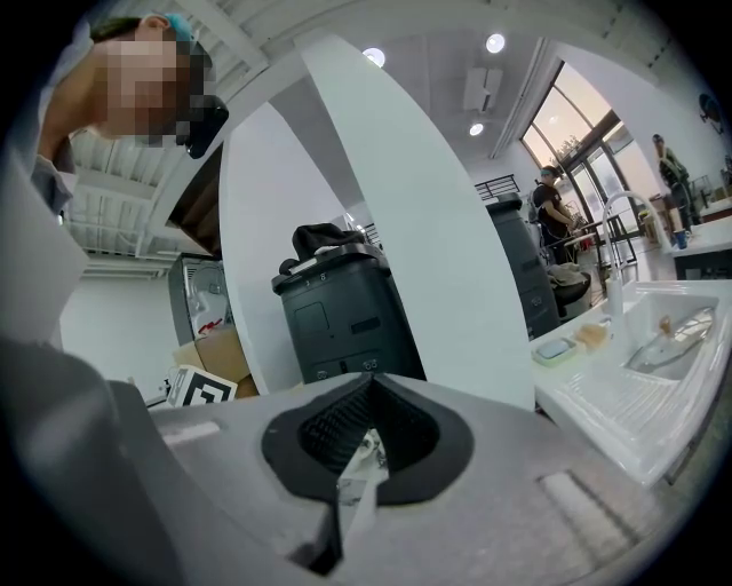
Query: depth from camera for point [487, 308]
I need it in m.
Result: 0.266m
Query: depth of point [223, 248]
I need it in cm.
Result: 78.2cm
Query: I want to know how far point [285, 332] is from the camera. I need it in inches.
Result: 37.8in
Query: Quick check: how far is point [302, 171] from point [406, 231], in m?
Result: 2.423m
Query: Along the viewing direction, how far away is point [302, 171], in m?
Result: 1.974m
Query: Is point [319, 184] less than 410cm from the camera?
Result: Yes
